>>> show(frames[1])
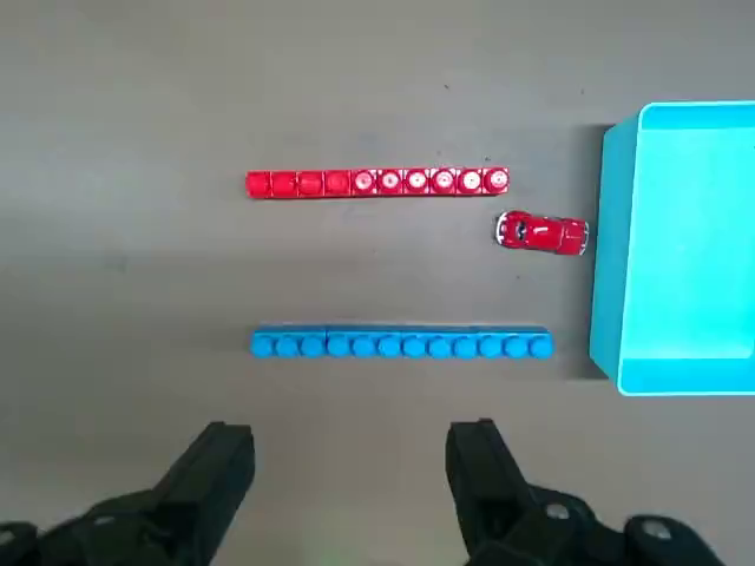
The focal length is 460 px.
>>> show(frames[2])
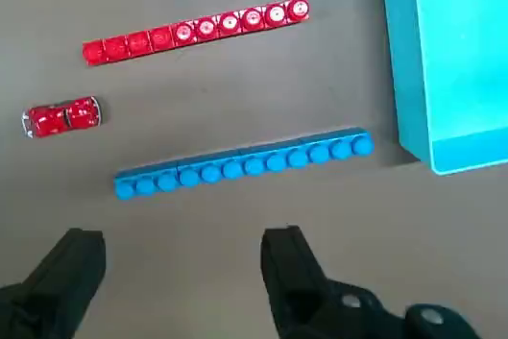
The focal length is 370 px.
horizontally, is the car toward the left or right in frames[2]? Left.
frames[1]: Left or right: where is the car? Right.
